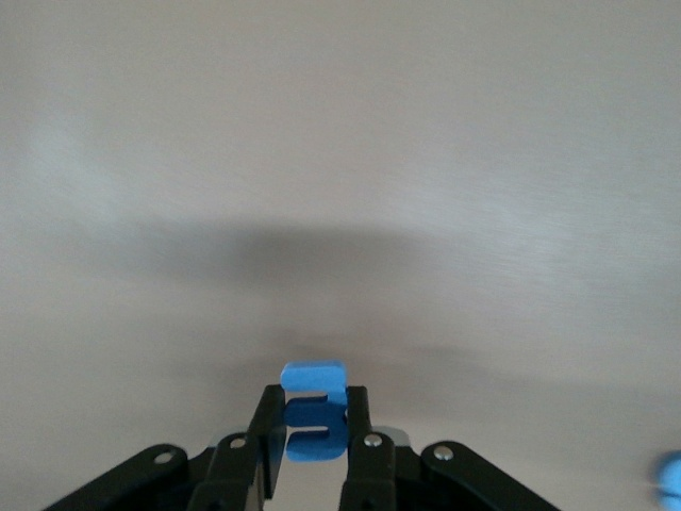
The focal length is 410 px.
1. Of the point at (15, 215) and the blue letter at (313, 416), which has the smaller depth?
blue letter at (313, 416)
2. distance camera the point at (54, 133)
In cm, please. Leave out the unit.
22.4
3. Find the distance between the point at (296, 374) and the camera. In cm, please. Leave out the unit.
14.7
